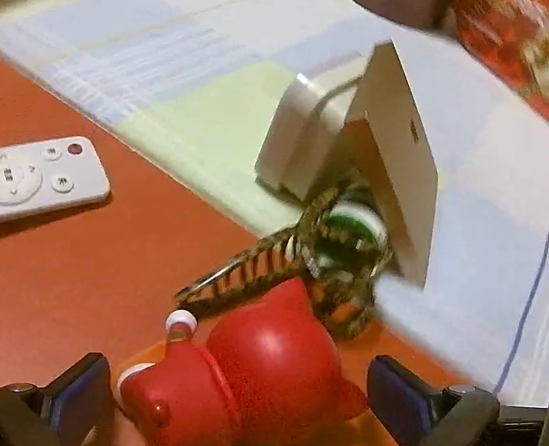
Along the viewing direction, how far away is the red toy located at (242, 383)? No need to be exact.
Answer: 5 inches
For the log: distance between point (461, 284) and the red toy located at (242, 383)? No need to be exact.
Answer: 6 inches
What's the distance from my viewpoint to point (102, 154)? No need to be exact.
Answer: 9 inches
For point (314, 291) and point (336, 6), which is farther from the camera?
Answer: Point (336, 6)
Farther one, point (334, 432) or point (413, 85)?
Answer: Point (413, 85)
I want to know how far point (334, 432) is from point (102, 154). No need to be exact.
Answer: 6 inches
Between point (336, 6) and point (200, 234), what's the distance? No need to be exact.
Answer: 13 inches
What's the spatial distance between point (314, 291) and point (413, 85)? No need to be exact.
Answer: 9 inches
